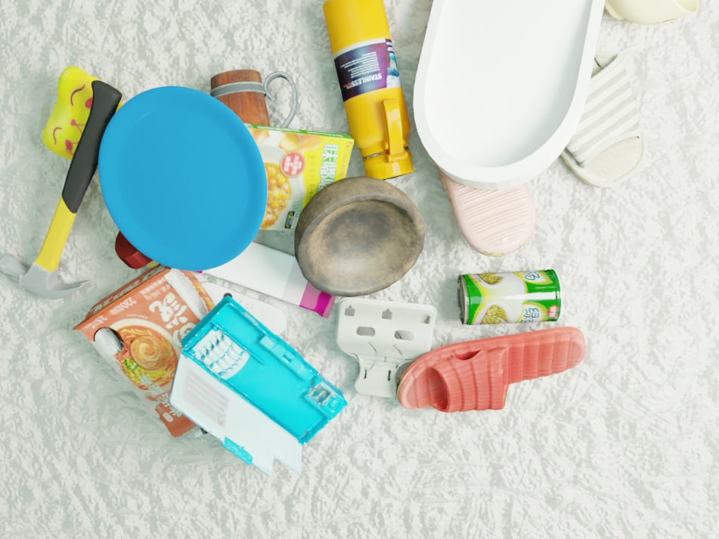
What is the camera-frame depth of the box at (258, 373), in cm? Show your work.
Edge pixels: (183, 338), (308, 441)
Actual size across the view ~ 20.9 cm
Size in the image = sqrt((308 - 183)**2 + (441 - 338)**2) = 162 px
Focal length ~ 690 px
Distance from the camera = focal length * actual size / size in the image = 690 * 20.9 / 162 = 89.0 cm
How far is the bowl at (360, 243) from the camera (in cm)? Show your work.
Edge pixels: (294, 234), (425, 234)
Actual size across the view ~ 16.4 cm
Size in the image = 425 - 294 = 131 px
Distance from the camera = focal length * actual size / size in the image = 690 * 16.4 / 131 = 86.4 cm
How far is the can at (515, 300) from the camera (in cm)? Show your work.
Edge pixels: (458, 300), (560, 294)
Actual size across the view ~ 13.0 cm
Size in the image = sqrt((560 - 458)**2 + (300 - 294)**2) = 102 px
Distance from the camera = focal length * actual size / size in the image = 690 * 13.0 / 102 = 87.9 cm
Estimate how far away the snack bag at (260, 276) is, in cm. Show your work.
Edge pixels: (204, 270), (329, 315)
Actual size across the view ~ 18.1 cm
Size in the image = sqrt((329 - 204)**2 + (315 - 270)**2) = 133 px
Distance from the camera = focal length * actual size / size in the image = 690 * 18.1 / 133 = 93.9 cm
